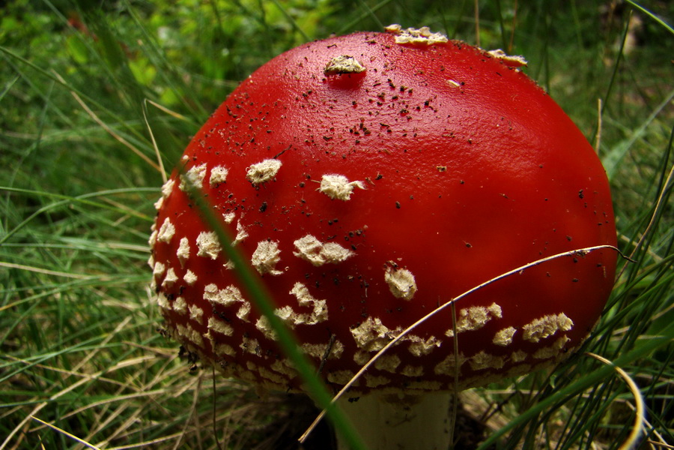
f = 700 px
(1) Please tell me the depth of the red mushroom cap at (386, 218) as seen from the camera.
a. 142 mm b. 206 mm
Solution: a
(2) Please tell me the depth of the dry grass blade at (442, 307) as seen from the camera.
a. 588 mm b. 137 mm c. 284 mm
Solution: b
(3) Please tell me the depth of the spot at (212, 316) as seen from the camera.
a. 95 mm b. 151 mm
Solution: b
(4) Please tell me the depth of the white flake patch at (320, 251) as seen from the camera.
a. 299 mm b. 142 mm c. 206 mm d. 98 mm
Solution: b
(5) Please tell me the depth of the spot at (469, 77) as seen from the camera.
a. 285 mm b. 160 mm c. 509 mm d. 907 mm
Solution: b
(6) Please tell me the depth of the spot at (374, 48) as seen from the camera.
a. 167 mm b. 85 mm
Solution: a
